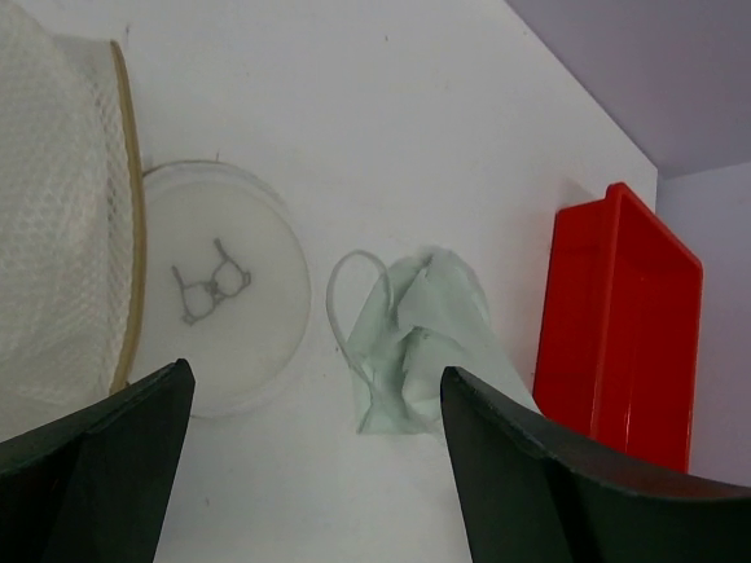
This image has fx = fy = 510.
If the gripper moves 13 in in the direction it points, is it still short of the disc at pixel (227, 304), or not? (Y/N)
N
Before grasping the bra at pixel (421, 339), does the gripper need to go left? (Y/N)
N
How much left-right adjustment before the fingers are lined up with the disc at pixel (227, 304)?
left 67 mm
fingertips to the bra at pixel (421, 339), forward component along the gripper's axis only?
~191 mm
